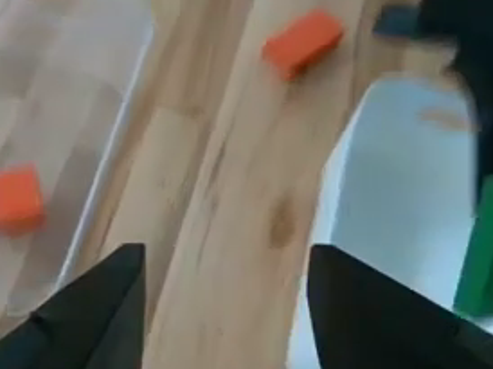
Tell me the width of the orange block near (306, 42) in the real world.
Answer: 3.5 centimeters
